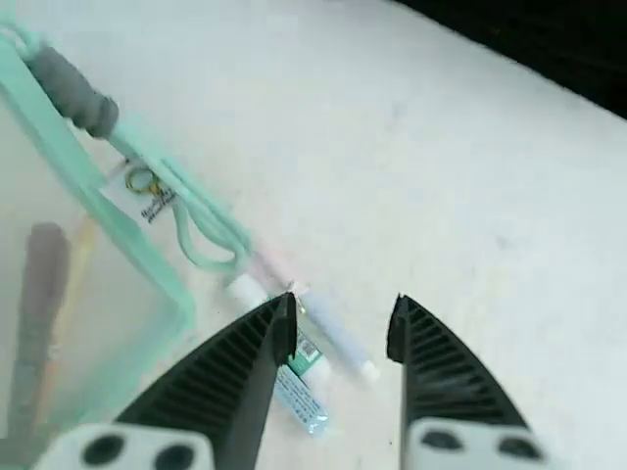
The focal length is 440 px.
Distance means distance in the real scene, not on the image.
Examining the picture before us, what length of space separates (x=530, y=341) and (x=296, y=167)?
0.203 meters

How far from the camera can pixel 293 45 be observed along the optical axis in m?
0.373

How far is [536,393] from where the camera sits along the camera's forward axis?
28.8 cm

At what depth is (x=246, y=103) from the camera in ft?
1.135

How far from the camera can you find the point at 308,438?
0.863ft

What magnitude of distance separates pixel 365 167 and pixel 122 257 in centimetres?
18.1

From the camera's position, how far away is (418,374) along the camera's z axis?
0.108 m

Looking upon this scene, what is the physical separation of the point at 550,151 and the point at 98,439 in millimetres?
375

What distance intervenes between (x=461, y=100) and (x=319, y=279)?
197 millimetres

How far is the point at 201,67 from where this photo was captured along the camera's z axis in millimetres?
355

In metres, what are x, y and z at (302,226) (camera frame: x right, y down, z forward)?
(-0.014, -0.006, 0.311)

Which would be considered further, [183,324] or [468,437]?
[183,324]

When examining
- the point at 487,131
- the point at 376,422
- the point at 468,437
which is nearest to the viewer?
the point at 468,437

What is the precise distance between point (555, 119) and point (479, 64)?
8.0cm

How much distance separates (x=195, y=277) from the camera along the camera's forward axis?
0.950ft

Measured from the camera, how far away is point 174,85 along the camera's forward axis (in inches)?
13.61

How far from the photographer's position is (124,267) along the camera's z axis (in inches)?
11.26

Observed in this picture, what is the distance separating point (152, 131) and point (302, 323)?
17.9 cm

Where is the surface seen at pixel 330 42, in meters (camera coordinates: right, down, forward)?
(0.007, -0.164, 0.378)

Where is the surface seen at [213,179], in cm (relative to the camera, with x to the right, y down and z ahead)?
(-7.8, -4.0, 31.7)

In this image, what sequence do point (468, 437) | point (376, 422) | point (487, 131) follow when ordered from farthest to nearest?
1. point (487, 131)
2. point (376, 422)
3. point (468, 437)

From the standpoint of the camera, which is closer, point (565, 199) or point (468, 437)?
point (468, 437)
